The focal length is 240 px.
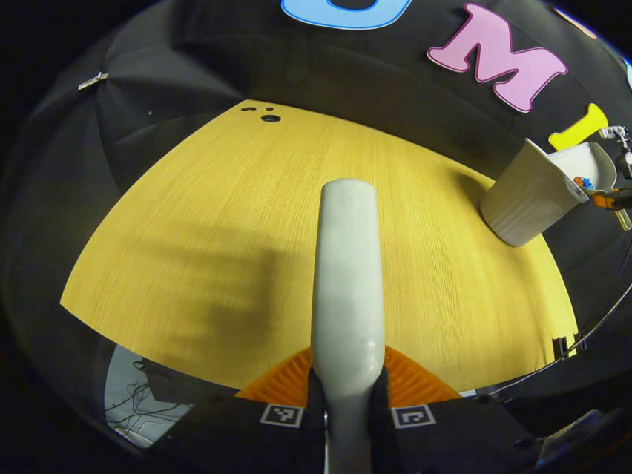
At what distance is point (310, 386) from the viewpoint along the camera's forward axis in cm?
9.2

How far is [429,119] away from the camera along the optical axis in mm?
535

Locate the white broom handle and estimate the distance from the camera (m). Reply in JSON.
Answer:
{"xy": [346, 265], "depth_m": 0.122}

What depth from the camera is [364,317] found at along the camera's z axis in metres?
0.108

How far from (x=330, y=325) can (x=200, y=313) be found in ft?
0.603

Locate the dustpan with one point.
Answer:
[587,169]

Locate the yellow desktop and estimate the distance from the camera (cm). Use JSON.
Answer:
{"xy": [205, 251], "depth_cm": 27.6}

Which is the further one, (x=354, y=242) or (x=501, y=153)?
(x=501, y=153)

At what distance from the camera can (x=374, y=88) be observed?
50.4 cm

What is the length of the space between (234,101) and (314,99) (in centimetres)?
26.7

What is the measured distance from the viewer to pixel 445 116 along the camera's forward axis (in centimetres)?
50.7

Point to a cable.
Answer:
(620,300)

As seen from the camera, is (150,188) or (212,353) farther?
(150,188)

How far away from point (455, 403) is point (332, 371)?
0.059 metres

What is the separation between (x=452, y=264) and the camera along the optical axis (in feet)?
1.143

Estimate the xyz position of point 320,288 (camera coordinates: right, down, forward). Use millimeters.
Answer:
(2, 30, 120)

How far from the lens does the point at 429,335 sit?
0.851 ft

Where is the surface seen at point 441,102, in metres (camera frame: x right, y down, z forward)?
(0.322, -0.416, 0.475)

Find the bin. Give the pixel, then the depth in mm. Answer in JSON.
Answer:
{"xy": [527, 196], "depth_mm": 332}

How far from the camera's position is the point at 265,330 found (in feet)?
0.757

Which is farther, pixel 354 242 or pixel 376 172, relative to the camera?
pixel 376 172

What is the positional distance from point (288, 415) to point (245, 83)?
0.812m
